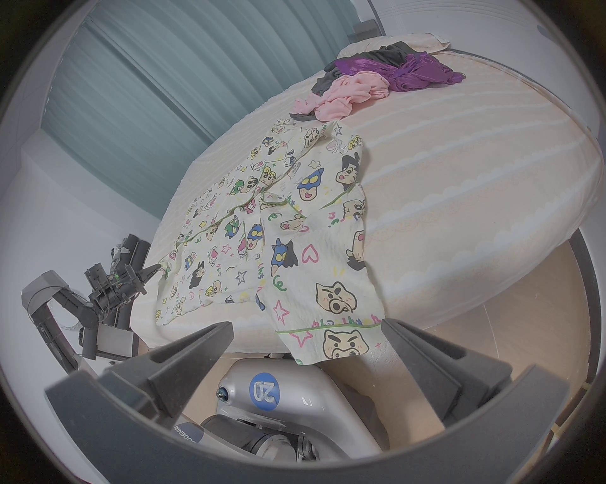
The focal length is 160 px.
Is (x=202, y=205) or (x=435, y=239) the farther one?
(x=202, y=205)

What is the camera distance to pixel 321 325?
0.171 metres

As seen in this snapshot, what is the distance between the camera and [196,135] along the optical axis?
1.245 meters

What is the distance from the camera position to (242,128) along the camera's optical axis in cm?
82.1

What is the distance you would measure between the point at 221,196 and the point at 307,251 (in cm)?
38.2

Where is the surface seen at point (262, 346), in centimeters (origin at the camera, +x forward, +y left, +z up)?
(20.8, 5.9, -15.1)

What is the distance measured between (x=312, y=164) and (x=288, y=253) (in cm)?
19.3

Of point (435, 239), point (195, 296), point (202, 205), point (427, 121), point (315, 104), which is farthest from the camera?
point (202, 205)

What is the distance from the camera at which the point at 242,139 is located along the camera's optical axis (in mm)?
672

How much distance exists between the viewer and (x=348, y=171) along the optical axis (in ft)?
0.707

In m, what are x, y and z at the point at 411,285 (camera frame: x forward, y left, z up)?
(0.142, -0.108, -0.044)

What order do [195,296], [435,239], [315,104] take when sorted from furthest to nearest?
1. [315,104]
2. [195,296]
3. [435,239]

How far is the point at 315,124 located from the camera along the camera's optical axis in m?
0.374

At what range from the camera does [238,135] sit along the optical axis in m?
0.760

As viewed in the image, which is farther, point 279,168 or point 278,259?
point 279,168

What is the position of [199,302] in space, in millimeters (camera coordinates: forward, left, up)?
(272, 199, -116)

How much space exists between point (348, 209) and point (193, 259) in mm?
385

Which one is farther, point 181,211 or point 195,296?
point 181,211

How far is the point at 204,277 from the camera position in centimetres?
30.8

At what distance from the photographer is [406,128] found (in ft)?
0.737

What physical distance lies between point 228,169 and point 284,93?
771 mm

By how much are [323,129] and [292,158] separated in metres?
0.087

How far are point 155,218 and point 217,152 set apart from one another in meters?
2.006
